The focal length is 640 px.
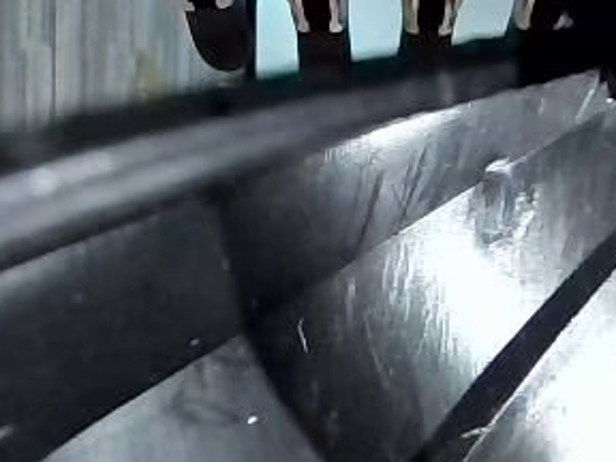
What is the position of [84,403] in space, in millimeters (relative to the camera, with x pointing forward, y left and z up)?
(110, 32, -26)

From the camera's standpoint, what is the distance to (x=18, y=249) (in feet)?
0.289

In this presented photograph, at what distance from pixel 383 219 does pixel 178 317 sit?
0.039 metres

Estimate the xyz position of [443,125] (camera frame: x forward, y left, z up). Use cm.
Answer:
(11.5, -2.4, 1.9)

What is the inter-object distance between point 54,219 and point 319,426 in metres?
0.070

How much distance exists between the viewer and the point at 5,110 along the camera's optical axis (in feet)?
4.129

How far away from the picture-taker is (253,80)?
0.333 ft

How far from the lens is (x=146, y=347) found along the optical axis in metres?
0.110

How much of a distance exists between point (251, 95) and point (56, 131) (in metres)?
0.023

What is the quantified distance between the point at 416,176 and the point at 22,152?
64 millimetres

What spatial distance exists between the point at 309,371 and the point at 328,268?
0.021 metres

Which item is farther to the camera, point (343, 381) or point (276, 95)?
point (343, 381)

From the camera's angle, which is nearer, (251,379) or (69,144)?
(69,144)

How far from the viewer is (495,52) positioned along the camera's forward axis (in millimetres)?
90

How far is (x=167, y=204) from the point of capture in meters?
0.092

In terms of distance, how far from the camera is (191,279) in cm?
10.5

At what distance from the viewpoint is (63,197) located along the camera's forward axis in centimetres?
8.4

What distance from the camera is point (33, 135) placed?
8.5 cm

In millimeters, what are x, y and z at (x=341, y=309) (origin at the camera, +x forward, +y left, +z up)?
(128, -7, -15)
